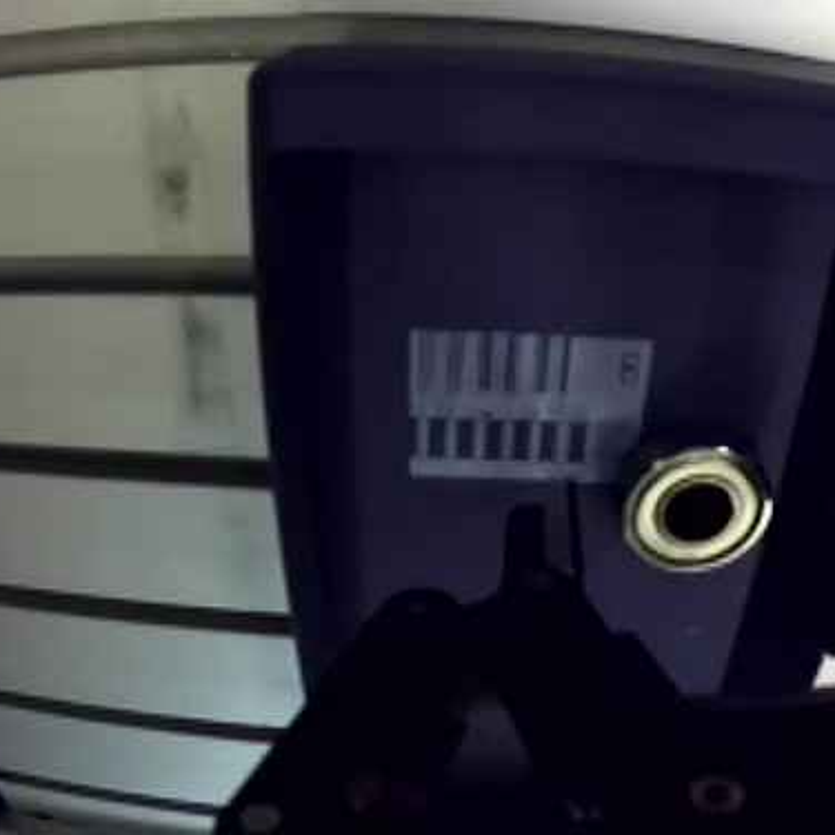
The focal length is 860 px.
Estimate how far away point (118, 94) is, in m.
0.148
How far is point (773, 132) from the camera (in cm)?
13.1
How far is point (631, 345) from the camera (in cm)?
17.6
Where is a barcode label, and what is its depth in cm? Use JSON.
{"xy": [525, 398], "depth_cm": 18.1}
